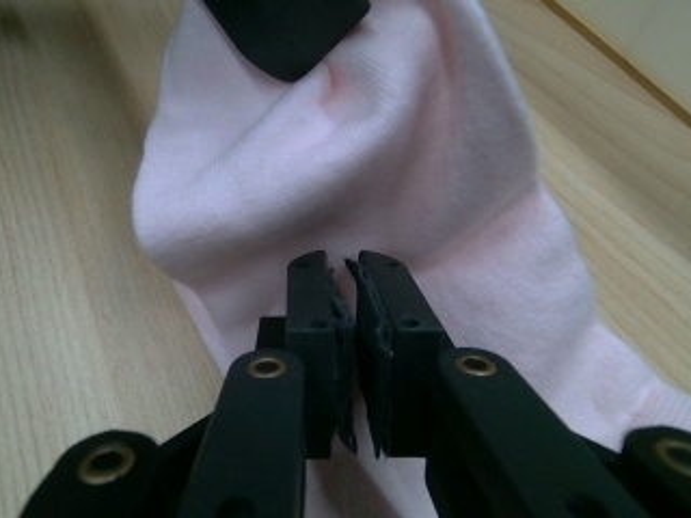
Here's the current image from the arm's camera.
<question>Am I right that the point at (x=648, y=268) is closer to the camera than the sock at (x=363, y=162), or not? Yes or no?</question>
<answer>no</answer>
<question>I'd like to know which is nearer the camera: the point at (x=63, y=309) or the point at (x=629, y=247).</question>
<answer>the point at (x=63, y=309)</answer>
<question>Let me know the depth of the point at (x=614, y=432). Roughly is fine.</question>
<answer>~95 millimeters</answer>
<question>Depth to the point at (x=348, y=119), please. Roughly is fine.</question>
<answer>~79 millimeters</answer>
